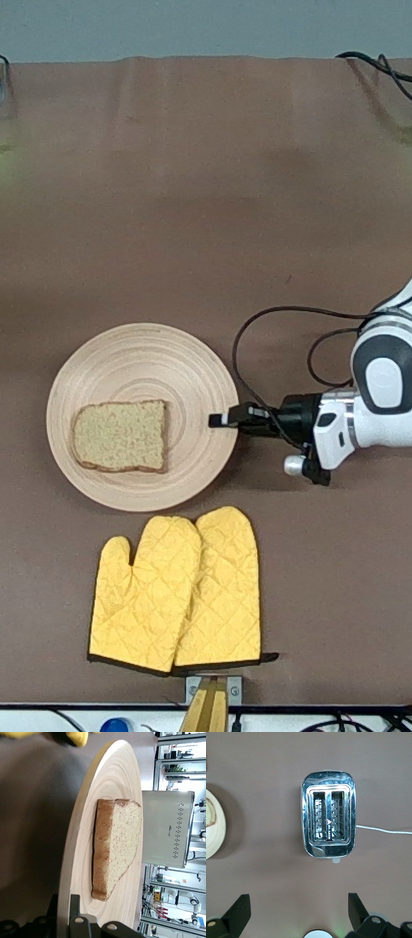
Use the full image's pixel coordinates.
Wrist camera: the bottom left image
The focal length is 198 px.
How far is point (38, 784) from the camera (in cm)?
18.3
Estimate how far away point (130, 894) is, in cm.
35.8
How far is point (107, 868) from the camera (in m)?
0.220
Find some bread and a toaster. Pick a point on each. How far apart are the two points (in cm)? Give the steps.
Bread: at (117, 844), depth ≈ 23.6 cm
Toaster: at (166, 828), depth ≈ 61.5 cm
Gap across the image ≈ 23.4 cm
Depth gap = 61.5 - 23.6 = 37.9 cm
Straight-line distance = √(gap across the image² + depth gap²) = √(23.4² + 37.9²) = 44.5 cm
